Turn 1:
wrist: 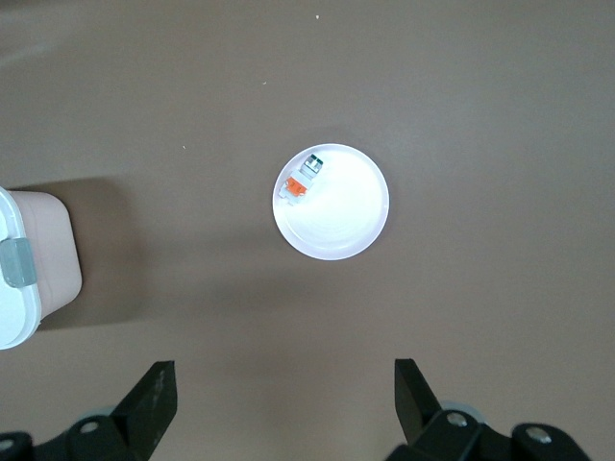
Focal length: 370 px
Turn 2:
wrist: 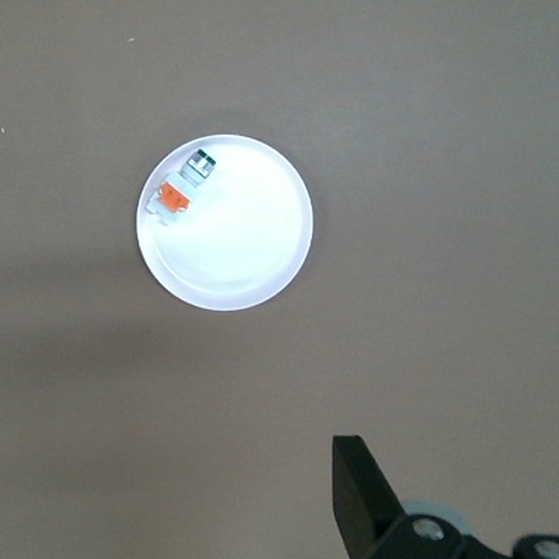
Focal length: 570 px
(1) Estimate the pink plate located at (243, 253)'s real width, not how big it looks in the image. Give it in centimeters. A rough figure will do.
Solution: 19 cm
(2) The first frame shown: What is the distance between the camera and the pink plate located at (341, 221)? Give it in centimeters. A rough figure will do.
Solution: 61 cm
